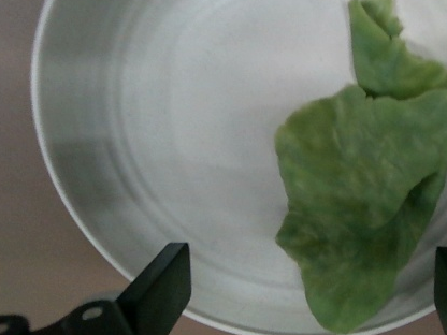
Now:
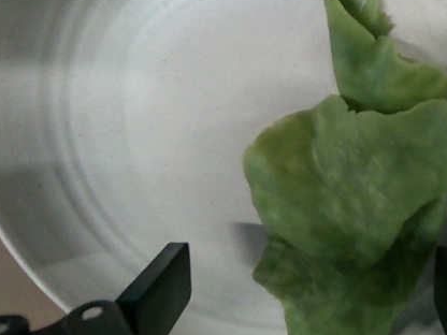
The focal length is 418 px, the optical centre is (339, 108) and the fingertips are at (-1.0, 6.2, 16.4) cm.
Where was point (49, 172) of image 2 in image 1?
[101, 146]
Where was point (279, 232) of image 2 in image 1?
[303, 199]
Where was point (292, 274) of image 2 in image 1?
[311, 237]
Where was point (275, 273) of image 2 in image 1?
[295, 237]
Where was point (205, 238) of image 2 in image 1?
[233, 207]
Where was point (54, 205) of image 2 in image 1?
[104, 174]
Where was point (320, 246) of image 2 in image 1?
[338, 211]
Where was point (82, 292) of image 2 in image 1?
[126, 250]
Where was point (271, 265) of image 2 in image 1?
[291, 230]
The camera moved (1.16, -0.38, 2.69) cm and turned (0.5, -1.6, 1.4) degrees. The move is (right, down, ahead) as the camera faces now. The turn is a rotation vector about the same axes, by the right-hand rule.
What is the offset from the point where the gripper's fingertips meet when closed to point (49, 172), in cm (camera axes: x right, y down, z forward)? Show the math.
In image 1: (101, 146)
Lens distortion: small
With the camera's turn undone = (101, 146) rotated by (-0.5, 1.6, -1.4) degrees = (117, 155)
Parallax in x = 117 - 49 = 68 px
Pixels from centre = 117 - 339 = -222 px
Depth = (focal length × move right - pixels from centre × move ahead) / parallax = (418 × 1.16 - (-222) × 2.69) / 68 = (484.88 - (-597.18)) / 68 = 1082.06 / 68 = 15.9 cm
Right of the camera ≈ -11.2 cm
Down from the camera ≈ 2.4 cm
Offset = (right, down, depth) - fingertips = (-11.2, 2.4, 15.9) - (-1.0, 6.2, 16.4) = (-10.2, -3.8, -0.5) cm
Between the fingers? no
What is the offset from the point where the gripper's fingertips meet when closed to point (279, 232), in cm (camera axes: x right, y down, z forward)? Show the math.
In image 1: (303, 199)
Lens distortion: small
With the camera's turn undone = (303, 199) rotated by (-0.5, 1.6, -1.4) degrees = (317, 203)
Parallax in x = 317 - 279 = 38 px
Pixels from centre = 317 - 339 = -22 px
Depth = (focal length × move right - pixels from centre × move ahead) / parallax = (418 × 1.16 - (-22) × 2.69) / 38 = (484.88 - (-59.18)) / 38 = 544.06 / 38 = 14.3 cm
Right of the camera = (x - centre x) × depth / focal length = (279 - 339) × 14.3 / 418 = -2.1 cm
Down from the camera = (y - centre y) × depth / focal length = (232 - 108) × 14.3 / 418 = 4.2 cm
Offset = (right, down, depth) - fingertips = (-2.1, 4.2, 14.3) - (-1.0, 6.2, 16.4) = (-1.1, -2.0, -2.1) cm
Between the fingers? no
